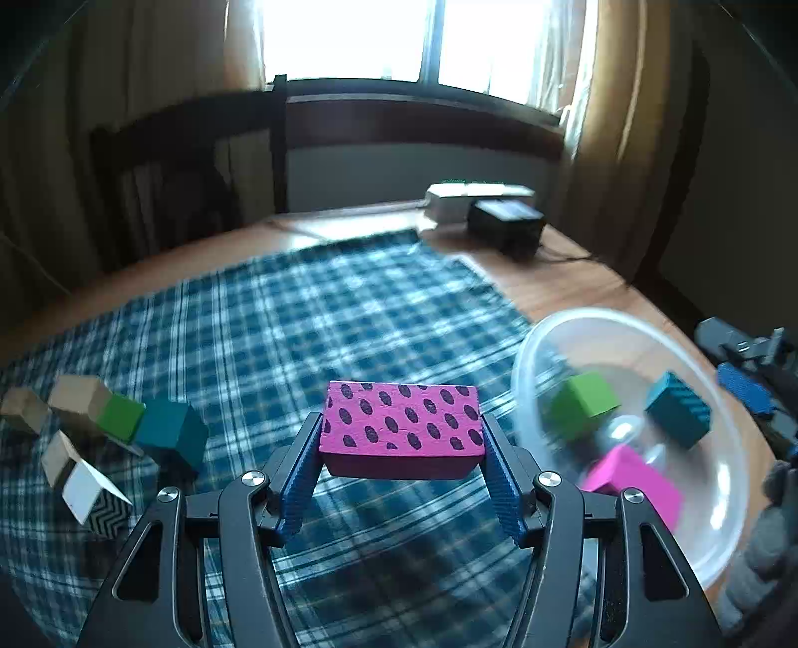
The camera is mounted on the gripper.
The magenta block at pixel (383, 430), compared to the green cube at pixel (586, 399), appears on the left side in the image.
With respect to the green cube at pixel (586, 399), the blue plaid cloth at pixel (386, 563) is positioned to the left in the frame.
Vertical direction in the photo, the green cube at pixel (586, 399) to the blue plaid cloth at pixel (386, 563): down.
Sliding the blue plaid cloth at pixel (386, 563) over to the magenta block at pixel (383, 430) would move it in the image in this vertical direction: up.
